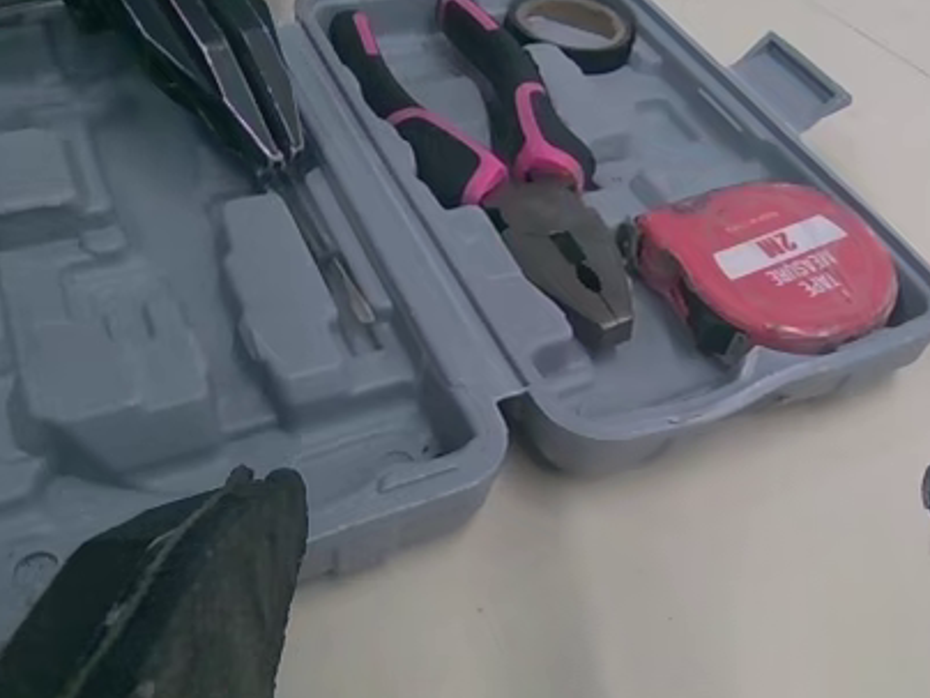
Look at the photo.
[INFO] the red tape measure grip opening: 6.8 cm
